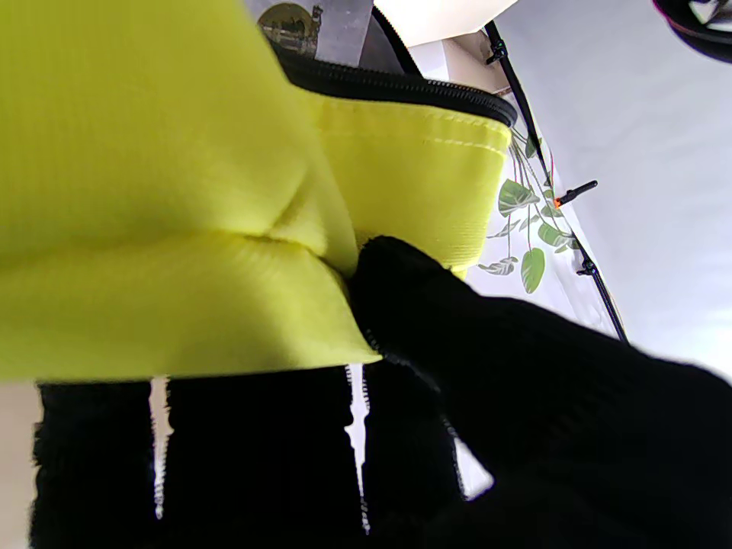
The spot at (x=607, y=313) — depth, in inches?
about 39.9 inches
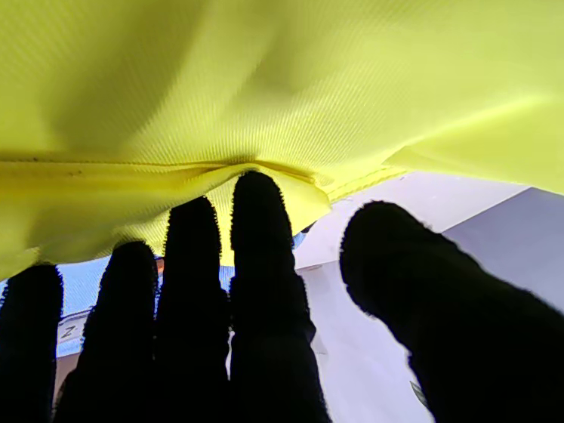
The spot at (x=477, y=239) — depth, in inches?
about 39.7 inches
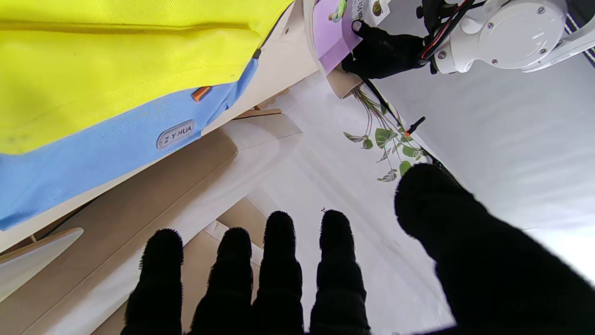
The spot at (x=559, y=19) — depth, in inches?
about 10.5 inches
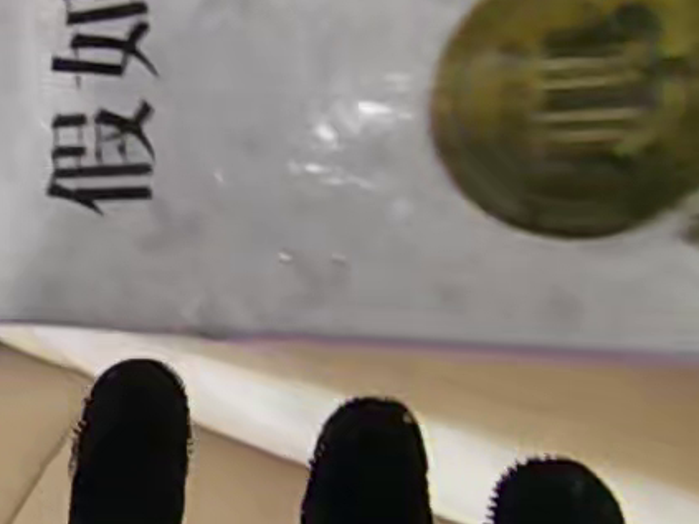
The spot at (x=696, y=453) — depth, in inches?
about 20.9 inches
